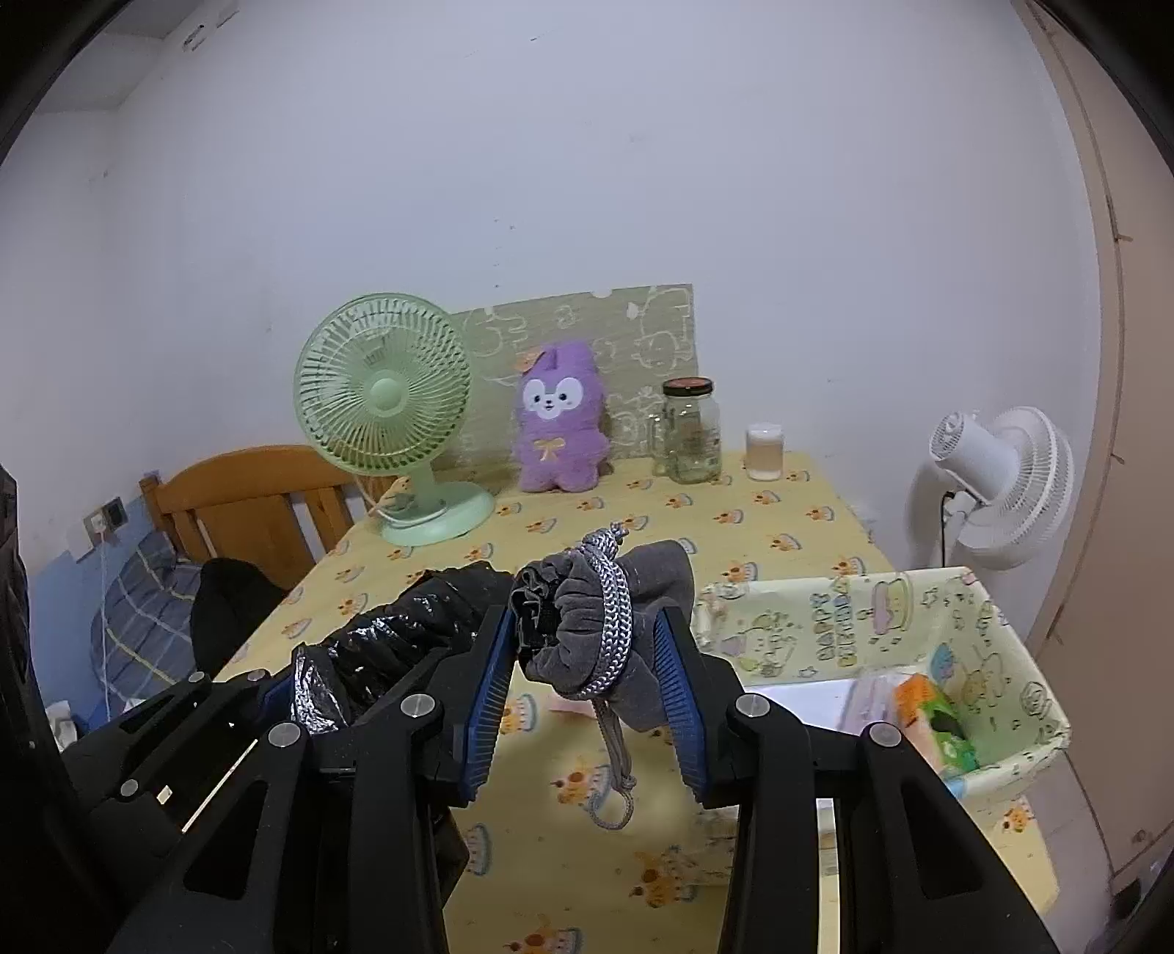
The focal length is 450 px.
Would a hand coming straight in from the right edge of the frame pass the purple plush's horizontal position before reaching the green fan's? yes
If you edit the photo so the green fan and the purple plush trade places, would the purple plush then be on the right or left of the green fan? left
